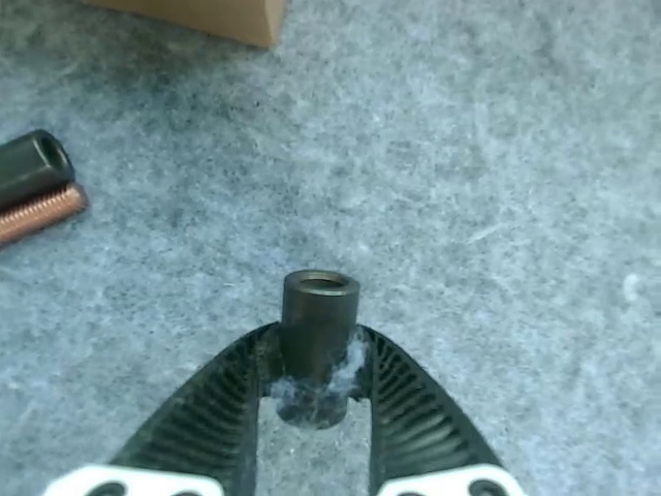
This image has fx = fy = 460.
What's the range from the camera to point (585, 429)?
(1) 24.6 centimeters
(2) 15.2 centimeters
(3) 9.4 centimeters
2
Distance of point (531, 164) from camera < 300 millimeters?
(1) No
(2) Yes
2
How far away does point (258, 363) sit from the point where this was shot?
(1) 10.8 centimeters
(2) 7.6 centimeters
1
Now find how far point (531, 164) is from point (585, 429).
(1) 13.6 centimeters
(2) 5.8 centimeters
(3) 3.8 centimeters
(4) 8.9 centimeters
4
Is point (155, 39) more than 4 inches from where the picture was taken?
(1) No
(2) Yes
2
